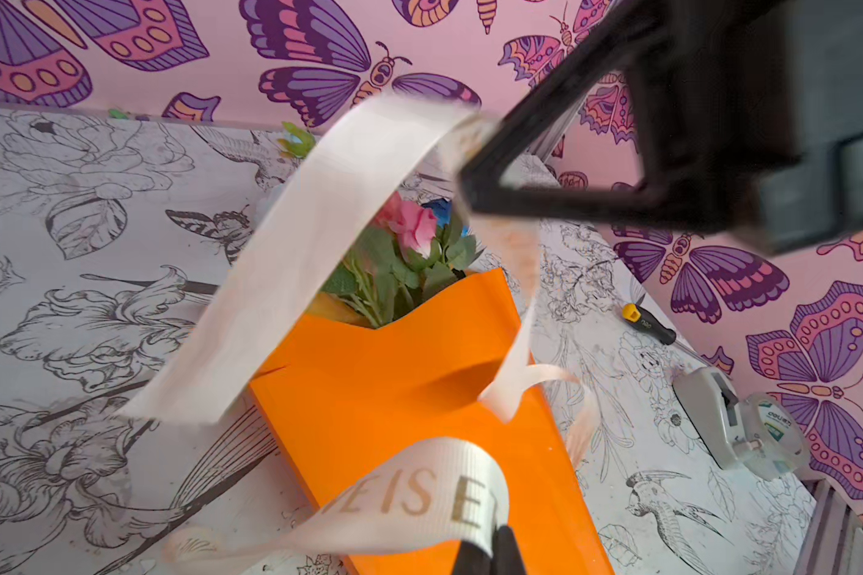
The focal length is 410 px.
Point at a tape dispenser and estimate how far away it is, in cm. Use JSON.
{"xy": [744, 426], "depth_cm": 54.8}
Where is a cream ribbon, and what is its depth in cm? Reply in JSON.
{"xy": [420, 496], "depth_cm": 8.6}
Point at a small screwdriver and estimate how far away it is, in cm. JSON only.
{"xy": [647, 324], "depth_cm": 60.5}
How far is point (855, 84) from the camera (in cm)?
8.0
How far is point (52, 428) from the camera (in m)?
0.243
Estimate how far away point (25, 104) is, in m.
0.376
